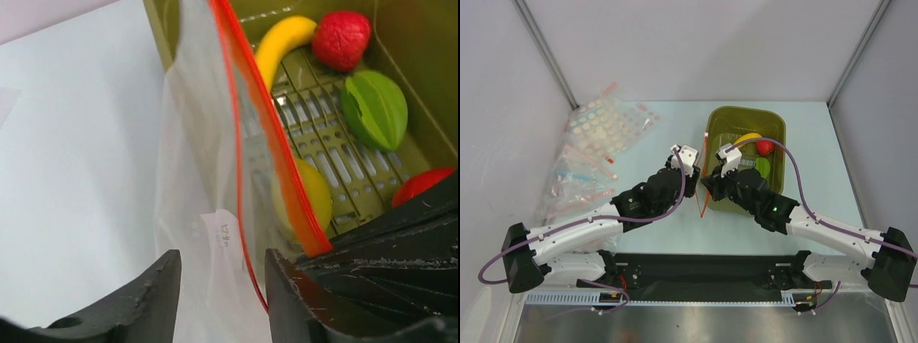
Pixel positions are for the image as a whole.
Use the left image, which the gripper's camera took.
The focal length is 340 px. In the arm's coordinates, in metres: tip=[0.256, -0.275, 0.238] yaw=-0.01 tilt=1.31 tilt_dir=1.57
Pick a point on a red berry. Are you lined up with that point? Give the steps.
Red berry: at (340, 40)
Going straight down, the gripper lands at: (227, 318)
Offset right in the image ≈ 0.141 m
Offset up in the image ≈ 0.308 m
Image right, in the arm's axes = (cos(yaw), sin(yaw)) = (cos(-0.01), sin(-0.01)) = (1.000, -0.010)
Image up, in the arm's axes = (-sin(yaw), cos(yaw)) = (0.010, 1.000)
Move = offset right × image right + offset up × image up = 0.141 × (1.000, -0.010) + 0.308 × (0.010, 1.000) = (0.144, 0.307) m
Target = tip + move = (0.256, -0.275) + (0.144, 0.307) = (0.400, 0.032) m
Distance to move = √(0.144² + 0.307²) = 0.339 m
Lined up (within 0.02 m)? 0.339 ≥ 0.02, so no
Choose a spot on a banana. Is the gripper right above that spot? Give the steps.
Banana: at (280, 45)
Going straight down, the gripper lands at: (227, 318)
Offset right in the image ≈ 0.073 m
Offset up in the image ≈ 0.326 m
Image right, in the arm's axes = (cos(yaw), sin(yaw)) = (cos(-0.01), sin(-0.01)) = (1.000, -0.010)
Image up, in the arm's axes = (-sin(yaw), cos(yaw)) = (0.010, 1.000)
Move = offset right × image right + offset up × image up = 0.073 × (1.000, -0.010) + 0.326 × (0.010, 1.000) = (0.076, 0.325) m
Target = tip + move = (0.256, -0.275) + (0.076, 0.325) = (0.332, 0.050) m
Distance to move = √(0.076² + 0.325²) = 0.334 m
Lined up (within 0.02 m)? 0.334 ≥ 0.02, so no
